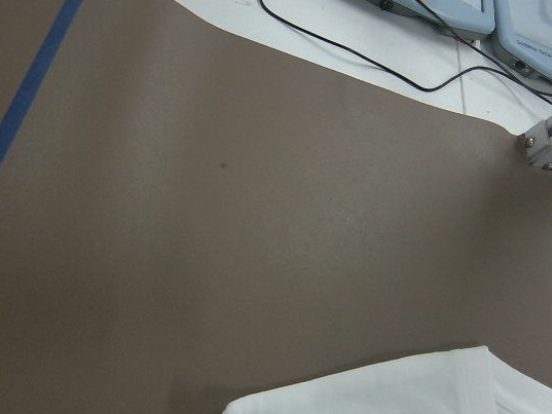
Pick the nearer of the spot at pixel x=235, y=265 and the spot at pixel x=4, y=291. The spot at pixel x=4, y=291 is nearer.
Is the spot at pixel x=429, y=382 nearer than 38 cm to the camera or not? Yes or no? yes
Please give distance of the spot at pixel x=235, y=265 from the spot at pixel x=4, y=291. They're about 11.6 cm apart.
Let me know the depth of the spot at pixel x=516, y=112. About 61.2 cm from the camera.
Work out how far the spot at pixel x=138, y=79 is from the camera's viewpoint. Somewhere near 30.6 cm.
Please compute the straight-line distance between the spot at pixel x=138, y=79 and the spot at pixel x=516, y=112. Around 50.1 cm.
